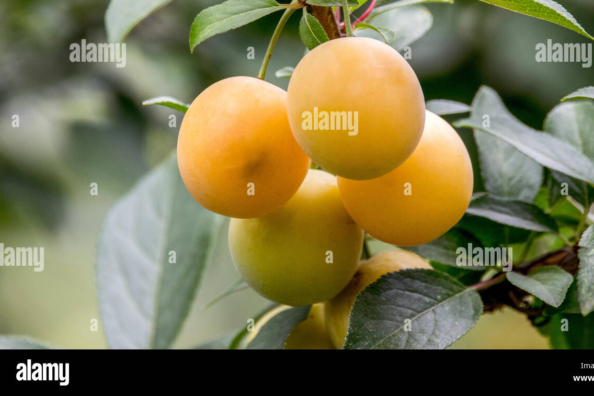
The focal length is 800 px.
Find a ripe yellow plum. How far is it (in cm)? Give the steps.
Location: (355, 108)
Edges: (320, 45), (393, 169)
Span in the image = √((393 - 320)² + (169 - 45)²) = 144 px
Real span ≈ 3.3 cm
Distance from the camera = focal length × real span / span in the image = 800 × 3.3 / 144 = 18.3 cm
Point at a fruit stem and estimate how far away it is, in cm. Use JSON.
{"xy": [276, 36], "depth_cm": 21.1}
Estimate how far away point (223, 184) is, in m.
0.198
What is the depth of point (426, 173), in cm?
20.5
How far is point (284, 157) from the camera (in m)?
0.199
